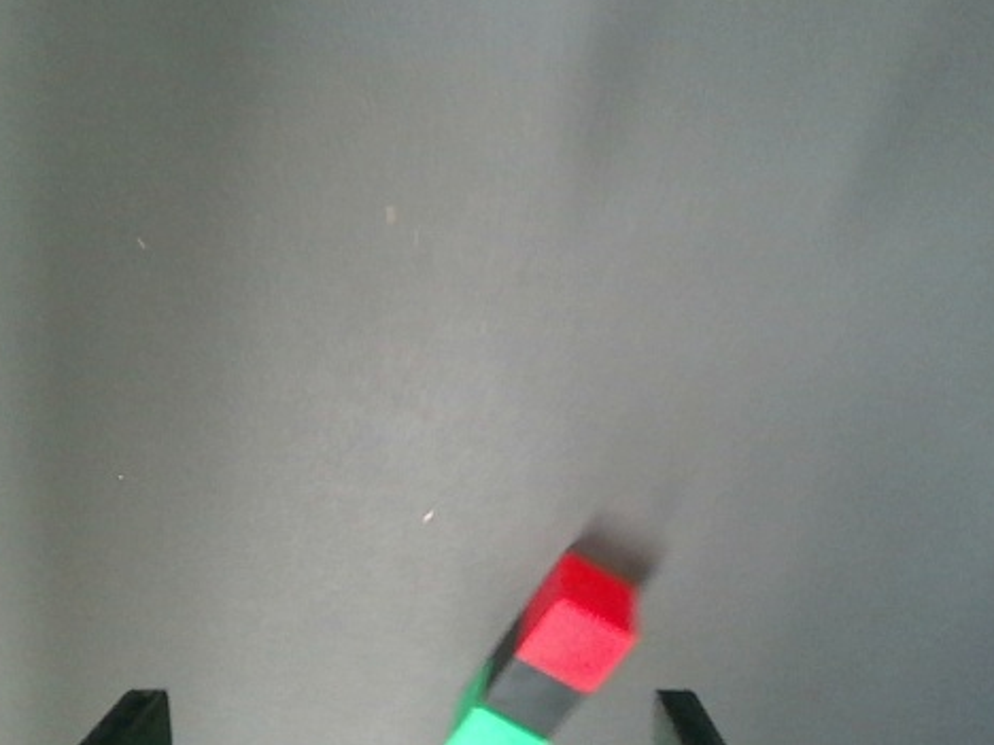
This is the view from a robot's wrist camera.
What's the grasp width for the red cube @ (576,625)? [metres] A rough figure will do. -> Approximately 0.05 metres
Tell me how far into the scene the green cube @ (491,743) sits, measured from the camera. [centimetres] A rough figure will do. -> Approximately 36 centimetres
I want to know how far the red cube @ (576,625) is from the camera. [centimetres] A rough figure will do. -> Approximately 33 centimetres
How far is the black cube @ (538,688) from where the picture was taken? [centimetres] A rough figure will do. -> Approximately 35 centimetres
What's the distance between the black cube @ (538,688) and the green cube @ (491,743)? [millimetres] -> Approximately 39 millimetres
